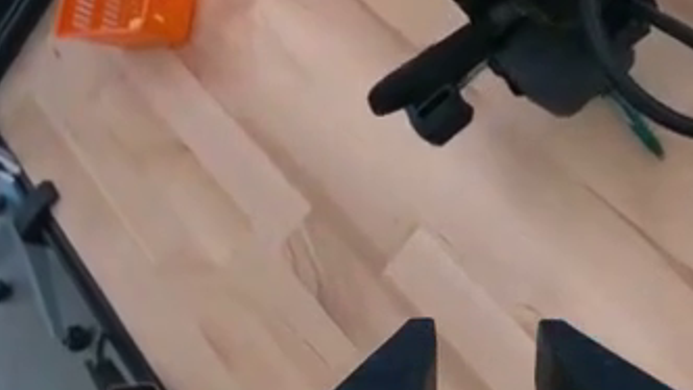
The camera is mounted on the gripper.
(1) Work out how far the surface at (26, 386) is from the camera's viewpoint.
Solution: approx. 192.2 centimetres
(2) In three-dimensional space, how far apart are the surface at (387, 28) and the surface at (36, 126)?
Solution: approx. 39.9 centimetres
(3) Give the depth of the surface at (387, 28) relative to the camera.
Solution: approx. 50.7 centimetres
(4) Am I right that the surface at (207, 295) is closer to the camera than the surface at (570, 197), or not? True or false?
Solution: false
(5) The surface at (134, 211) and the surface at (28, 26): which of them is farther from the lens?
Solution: the surface at (28, 26)
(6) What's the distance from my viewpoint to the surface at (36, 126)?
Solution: approx. 71.6 centimetres
